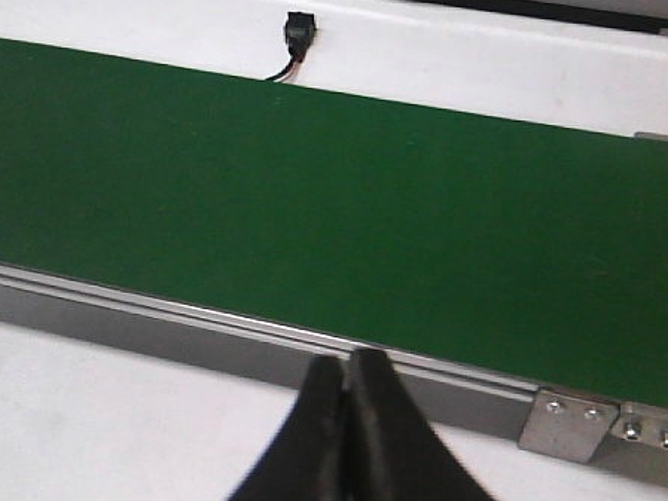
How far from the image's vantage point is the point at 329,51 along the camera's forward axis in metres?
0.530

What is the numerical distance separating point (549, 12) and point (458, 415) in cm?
33.0

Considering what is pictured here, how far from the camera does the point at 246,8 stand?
0.561 m

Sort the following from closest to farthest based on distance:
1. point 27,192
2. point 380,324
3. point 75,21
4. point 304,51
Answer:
point 380,324, point 27,192, point 304,51, point 75,21

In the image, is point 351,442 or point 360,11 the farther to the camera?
point 360,11

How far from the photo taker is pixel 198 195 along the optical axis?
374 millimetres

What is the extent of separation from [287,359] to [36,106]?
0.678 ft

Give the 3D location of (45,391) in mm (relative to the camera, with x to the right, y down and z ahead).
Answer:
(-152, 74, 396)

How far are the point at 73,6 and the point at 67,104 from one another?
0.654 feet

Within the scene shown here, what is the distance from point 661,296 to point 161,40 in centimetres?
39.2

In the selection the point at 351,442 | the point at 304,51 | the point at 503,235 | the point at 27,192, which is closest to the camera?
the point at 351,442

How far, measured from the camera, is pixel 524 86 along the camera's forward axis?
0.501m

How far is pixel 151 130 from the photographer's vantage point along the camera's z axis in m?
0.401

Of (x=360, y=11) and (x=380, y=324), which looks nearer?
(x=380, y=324)

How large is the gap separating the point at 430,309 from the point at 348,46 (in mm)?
268

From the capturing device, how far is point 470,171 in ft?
1.227

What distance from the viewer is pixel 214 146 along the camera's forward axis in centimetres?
39.2

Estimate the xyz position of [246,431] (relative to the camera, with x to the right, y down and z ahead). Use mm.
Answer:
(-45, 92, 379)

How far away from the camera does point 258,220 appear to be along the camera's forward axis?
1.195 feet

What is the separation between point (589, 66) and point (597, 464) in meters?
0.281

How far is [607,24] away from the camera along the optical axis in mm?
532

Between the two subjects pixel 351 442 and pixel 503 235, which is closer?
pixel 351 442

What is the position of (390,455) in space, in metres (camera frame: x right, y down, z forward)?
(0.006, 0.023, 0.083)
